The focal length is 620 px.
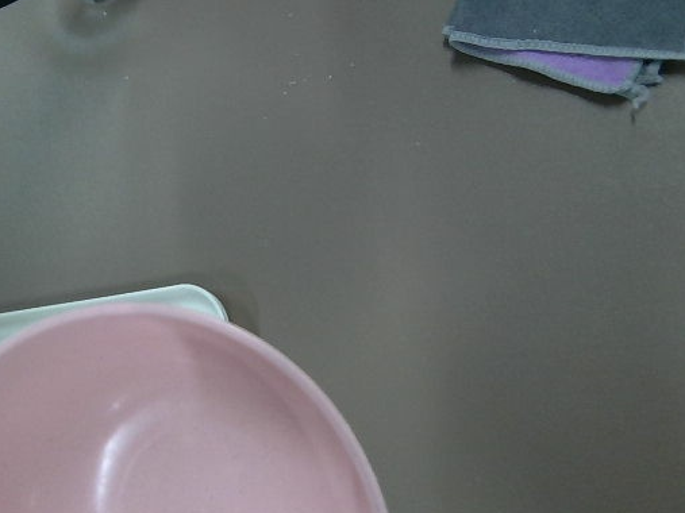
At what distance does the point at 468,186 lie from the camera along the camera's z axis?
1.199ft

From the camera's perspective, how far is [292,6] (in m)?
0.425

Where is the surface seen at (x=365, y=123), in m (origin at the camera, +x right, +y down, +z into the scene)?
(0.015, -0.085, 0.395)

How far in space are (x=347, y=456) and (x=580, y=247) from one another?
21.7cm

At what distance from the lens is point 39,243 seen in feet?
1.618

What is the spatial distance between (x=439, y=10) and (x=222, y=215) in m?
0.195

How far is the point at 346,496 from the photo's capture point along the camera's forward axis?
0.180 metres

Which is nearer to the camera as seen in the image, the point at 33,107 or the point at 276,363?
the point at 276,363

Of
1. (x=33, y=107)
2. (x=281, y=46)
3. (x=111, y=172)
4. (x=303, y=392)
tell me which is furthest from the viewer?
(x=33, y=107)

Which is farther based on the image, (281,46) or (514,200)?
(281,46)

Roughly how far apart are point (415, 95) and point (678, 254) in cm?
17.3

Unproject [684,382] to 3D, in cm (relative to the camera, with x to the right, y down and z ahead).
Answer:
(16.9, 6.3, 31.4)

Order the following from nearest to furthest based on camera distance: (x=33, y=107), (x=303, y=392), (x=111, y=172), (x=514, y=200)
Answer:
(x=303, y=392) → (x=514, y=200) → (x=111, y=172) → (x=33, y=107)

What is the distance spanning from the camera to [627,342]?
1.067 feet

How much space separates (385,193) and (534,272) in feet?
0.328

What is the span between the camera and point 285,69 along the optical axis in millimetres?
422

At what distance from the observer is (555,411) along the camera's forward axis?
33.5cm

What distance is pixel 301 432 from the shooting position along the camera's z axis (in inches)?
7.37

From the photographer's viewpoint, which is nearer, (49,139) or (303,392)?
(303,392)

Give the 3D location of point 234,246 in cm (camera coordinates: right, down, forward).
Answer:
(-7.3, -0.7, 42.3)

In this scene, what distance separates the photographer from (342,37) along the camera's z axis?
0.408 m

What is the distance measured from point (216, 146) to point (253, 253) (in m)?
0.083

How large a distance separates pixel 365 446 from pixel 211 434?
0.194 meters
